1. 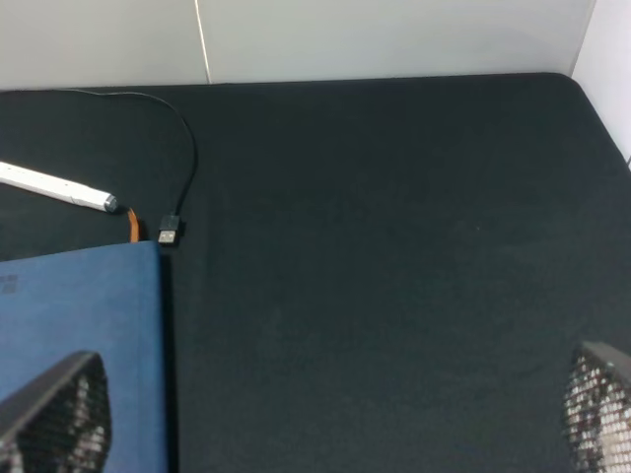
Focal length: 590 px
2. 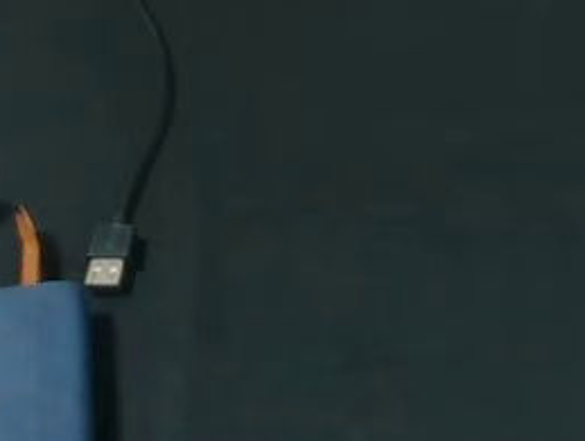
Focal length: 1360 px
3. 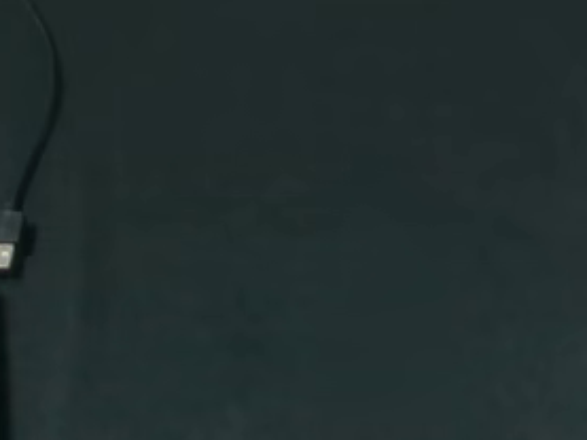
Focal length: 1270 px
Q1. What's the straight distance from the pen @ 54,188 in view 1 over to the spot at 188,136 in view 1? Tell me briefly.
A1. Just about 13cm.

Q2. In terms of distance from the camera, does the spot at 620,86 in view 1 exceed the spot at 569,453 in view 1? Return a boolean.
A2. true

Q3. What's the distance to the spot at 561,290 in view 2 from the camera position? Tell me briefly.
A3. Estimated at 45cm.

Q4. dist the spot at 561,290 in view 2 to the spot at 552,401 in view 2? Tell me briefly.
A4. Roughly 5cm in a straight line.

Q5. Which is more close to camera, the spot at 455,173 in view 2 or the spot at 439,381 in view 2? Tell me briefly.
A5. Pretty sure it's the spot at 439,381 in view 2.

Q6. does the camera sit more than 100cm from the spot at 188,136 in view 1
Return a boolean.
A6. false

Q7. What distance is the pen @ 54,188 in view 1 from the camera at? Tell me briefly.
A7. That's 50cm.

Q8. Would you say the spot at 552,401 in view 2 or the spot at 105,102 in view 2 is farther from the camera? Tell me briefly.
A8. It's the spot at 105,102 in view 2.

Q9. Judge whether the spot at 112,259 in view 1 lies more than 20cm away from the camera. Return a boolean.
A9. true

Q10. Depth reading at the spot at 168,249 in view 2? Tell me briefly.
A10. Looks like 48cm.

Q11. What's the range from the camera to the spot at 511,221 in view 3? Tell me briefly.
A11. I'd say 48cm.

